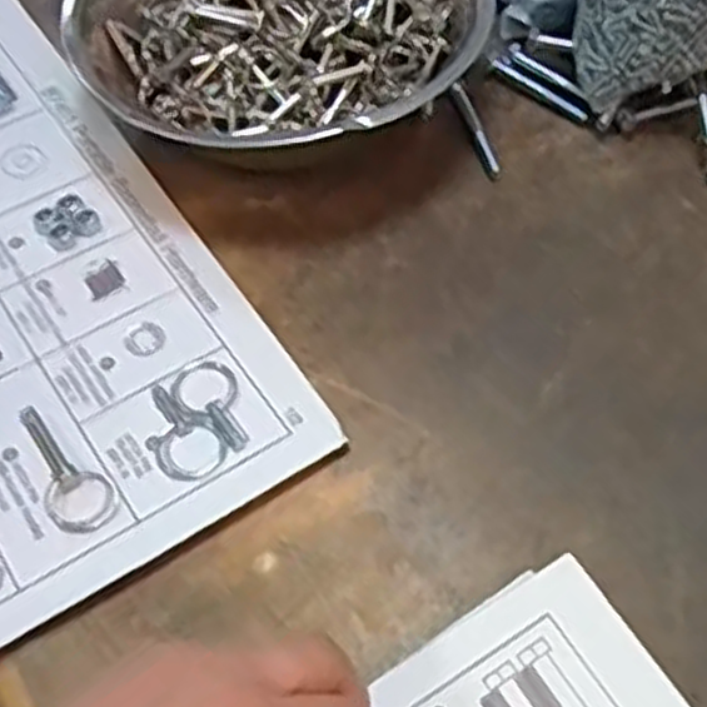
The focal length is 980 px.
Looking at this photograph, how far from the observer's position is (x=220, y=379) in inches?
18.25

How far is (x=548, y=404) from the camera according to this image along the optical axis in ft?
1.51

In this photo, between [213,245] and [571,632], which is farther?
[213,245]

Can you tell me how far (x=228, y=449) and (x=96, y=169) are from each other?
0.20 m

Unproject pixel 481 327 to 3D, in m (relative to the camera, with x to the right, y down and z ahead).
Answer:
(0.064, -0.013, 0.486)

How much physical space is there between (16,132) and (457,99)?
249mm

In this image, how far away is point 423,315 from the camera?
487 mm

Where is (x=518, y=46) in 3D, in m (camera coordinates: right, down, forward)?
(0.100, -0.186, 0.591)

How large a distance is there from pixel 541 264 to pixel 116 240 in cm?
22.1

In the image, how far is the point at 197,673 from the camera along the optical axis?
0.31 m

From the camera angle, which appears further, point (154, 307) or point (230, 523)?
point (154, 307)

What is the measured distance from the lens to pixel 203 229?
529 millimetres

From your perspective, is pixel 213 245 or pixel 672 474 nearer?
pixel 672 474

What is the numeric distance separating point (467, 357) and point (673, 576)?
140mm

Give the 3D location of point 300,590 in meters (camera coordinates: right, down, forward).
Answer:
(-0.022, 0.099, 0.412)

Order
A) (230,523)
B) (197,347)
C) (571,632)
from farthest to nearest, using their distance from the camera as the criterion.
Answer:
(197,347), (230,523), (571,632)

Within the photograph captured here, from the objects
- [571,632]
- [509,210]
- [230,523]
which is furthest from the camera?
[509,210]

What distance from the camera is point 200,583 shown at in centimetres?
41.6

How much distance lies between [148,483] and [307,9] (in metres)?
0.30

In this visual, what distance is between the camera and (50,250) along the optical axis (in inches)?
20.28

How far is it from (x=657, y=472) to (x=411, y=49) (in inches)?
10.87

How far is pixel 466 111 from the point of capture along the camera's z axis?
564 millimetres

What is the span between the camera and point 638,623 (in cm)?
39.7
